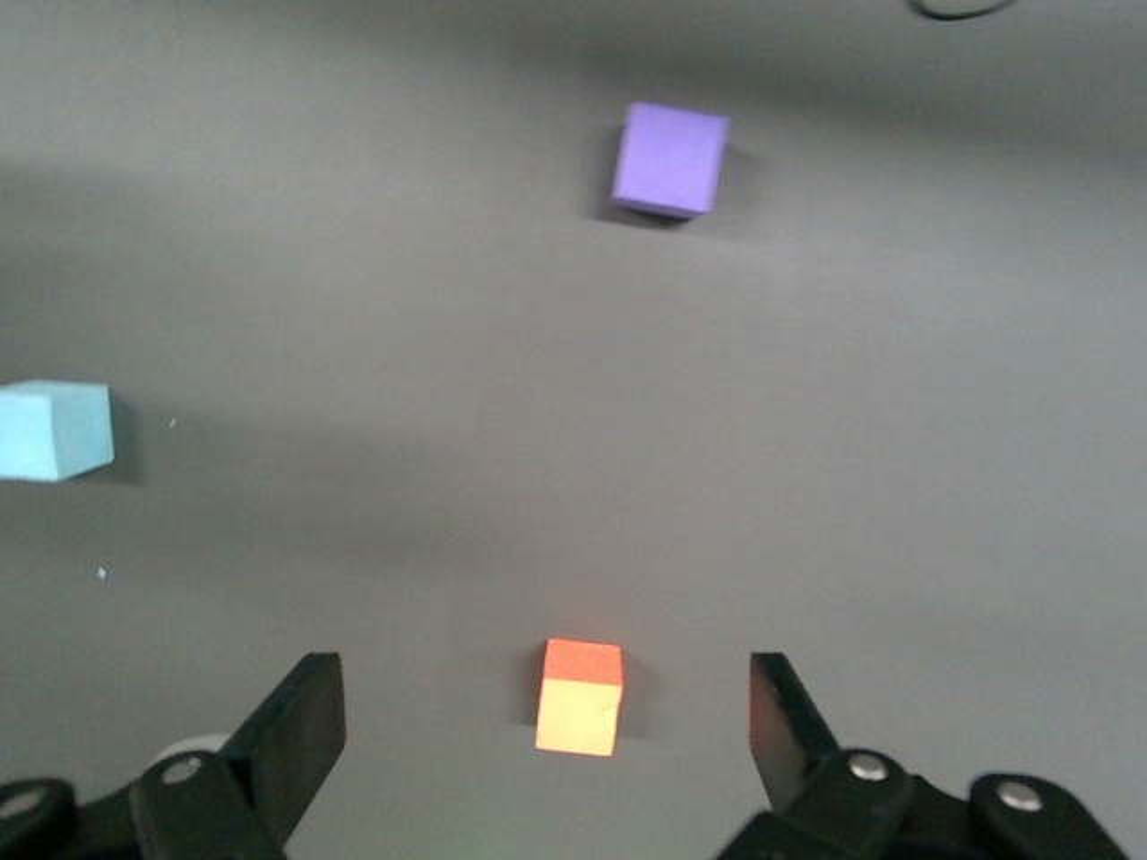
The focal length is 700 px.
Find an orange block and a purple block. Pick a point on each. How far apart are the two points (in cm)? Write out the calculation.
Orange block: at (579, 706), depth ≈ 53.5 cm
Purple block: at (671, 144), depth ≈ 44.9 cm
Difference across the image ≈ 40.4 cm
Depth difference = 53.5 − 44.9 = 8.6 cm
Distance = √(difference across the image² + depth difference²) = √(40.4² + 8.6²) = 41.3 cm
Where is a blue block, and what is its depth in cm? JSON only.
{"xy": [54, 421], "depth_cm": 50.0}
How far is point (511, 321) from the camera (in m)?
0.534
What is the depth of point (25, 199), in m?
0.521
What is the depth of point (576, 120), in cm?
50.3
